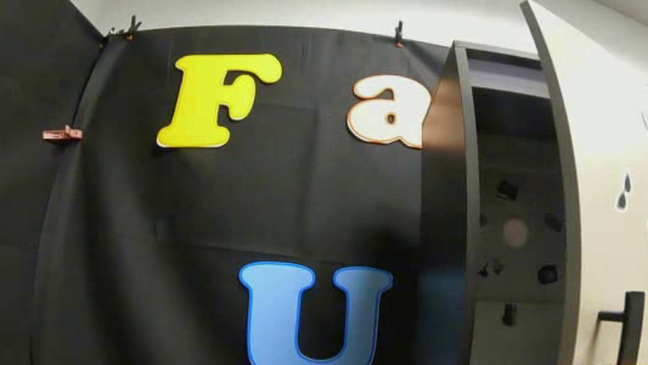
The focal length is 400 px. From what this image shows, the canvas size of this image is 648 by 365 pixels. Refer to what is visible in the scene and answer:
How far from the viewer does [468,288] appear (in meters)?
0.394

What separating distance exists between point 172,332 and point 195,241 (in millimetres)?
229

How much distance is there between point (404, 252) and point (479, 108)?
0.410 meters

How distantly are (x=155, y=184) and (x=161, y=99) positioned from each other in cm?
26.1

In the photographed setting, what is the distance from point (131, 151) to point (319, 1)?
0.780m

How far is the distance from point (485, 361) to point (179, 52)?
3.650 feet

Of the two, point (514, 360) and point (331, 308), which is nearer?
point (514, 360)

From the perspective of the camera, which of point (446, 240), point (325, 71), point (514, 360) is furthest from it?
point (325, 71)

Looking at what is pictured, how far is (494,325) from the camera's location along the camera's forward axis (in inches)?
25.17

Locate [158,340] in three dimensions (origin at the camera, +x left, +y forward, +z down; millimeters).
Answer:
(352, 700, 361)

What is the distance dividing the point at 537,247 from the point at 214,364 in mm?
723

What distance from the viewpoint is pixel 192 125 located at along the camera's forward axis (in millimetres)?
883

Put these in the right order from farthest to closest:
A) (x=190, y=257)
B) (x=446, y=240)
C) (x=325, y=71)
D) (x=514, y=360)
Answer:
(x=325, y=71)
(x=190, y=257)
(x=514, y=360)
(x=446, y=240)

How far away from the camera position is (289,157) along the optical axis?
2.937 ft

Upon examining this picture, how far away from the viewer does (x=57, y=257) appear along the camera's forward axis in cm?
69.8

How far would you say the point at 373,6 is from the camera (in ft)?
3.823

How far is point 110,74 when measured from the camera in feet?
3.030

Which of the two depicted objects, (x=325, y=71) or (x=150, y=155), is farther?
(x=325, y=71)

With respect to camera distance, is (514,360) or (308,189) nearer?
(514,360)

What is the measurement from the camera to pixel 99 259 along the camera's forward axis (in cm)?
73.8

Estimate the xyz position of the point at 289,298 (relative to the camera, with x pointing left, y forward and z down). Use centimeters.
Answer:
(7.1, 77.7, 27.4)

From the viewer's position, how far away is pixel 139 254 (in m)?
0.759

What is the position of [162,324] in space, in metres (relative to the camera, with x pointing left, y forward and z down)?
(0.344, 0.715, 0.325)
